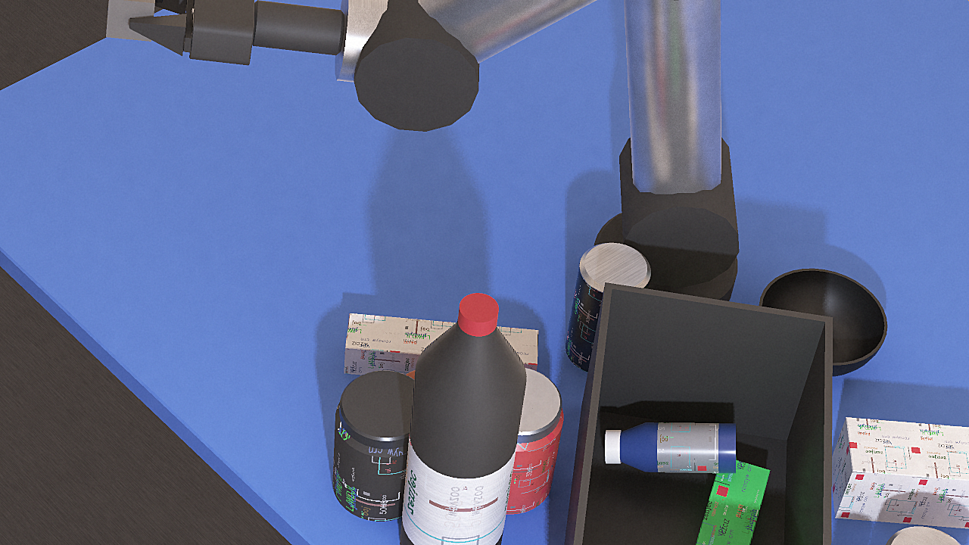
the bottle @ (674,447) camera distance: 1.66 meters
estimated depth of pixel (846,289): 1.86 meters
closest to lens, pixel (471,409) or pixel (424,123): pixel (471,409)
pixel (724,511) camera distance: 1.66 meters
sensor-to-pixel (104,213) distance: 1.90 meters
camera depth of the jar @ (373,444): 1.59 meters
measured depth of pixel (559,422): 1.64 meters
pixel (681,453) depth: 1.66 meters
